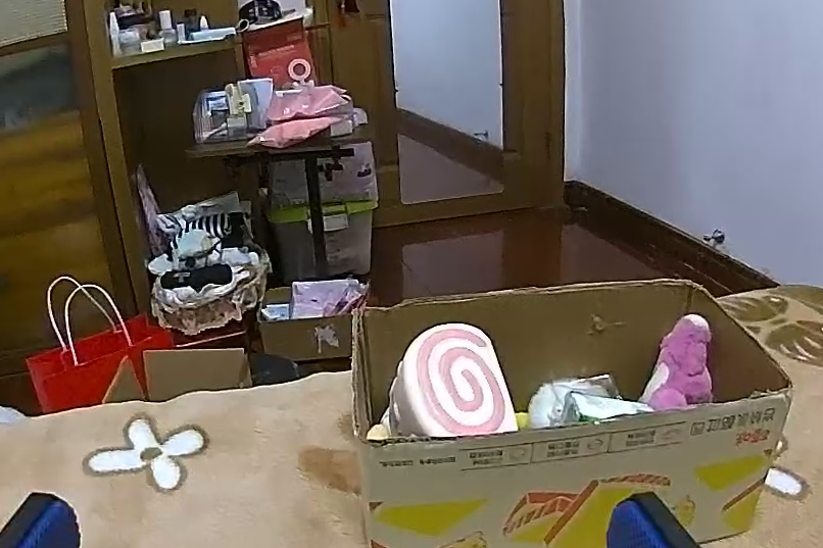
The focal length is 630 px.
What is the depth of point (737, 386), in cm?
34.0
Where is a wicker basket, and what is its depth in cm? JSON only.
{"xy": [210, 285], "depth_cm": 132.3}
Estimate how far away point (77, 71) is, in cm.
116.7
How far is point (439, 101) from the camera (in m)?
2.08
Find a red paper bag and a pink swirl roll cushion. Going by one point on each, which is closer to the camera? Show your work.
Red paper bag: pixel (88, 361), depth ≈ 89.4 cm
Pink swirl roll cushion: pixel (455, 382), depth ≈ 31.2 cm
Depths: 31.2 < 89.4
Answer: pink swirl roll cushion
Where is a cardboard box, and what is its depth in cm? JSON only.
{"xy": [568, 499], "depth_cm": 30.2}
